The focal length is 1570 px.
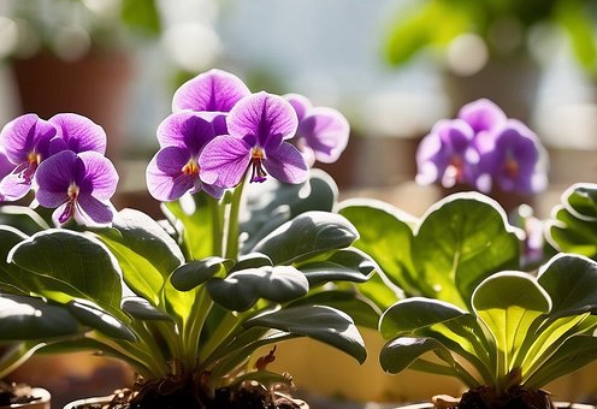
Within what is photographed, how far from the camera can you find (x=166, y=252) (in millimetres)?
1026

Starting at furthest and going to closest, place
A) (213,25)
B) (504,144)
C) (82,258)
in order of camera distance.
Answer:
(213,25)
(504,144)
(82,258)

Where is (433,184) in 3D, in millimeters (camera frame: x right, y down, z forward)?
(109, -16, 1283)

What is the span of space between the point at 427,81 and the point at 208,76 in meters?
2.58

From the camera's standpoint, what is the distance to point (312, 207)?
1.16 meters

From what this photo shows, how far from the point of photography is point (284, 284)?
3.02ft

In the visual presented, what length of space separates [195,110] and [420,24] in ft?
7.05

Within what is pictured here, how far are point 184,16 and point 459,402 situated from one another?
2360 millimetres

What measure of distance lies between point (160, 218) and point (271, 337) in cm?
107

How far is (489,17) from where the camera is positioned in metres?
3.07

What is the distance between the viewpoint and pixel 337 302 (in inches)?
43.2

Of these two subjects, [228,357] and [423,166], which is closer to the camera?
[228,357]

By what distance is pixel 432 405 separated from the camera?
42.8 inches

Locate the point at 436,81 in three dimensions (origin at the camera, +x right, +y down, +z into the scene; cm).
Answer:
(30, -27, 345)

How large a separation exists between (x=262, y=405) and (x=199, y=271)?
15cm

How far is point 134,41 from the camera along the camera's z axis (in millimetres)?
3322

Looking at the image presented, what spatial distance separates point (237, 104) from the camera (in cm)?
100

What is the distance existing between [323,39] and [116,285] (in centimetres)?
258

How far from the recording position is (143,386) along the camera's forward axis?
106 cm

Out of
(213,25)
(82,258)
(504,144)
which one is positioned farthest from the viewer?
(213,25)

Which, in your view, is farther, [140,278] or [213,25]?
[213,25]

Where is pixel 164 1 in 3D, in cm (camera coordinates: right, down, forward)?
(-28, -42, 323)

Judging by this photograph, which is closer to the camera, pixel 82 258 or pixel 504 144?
pixel 82 258
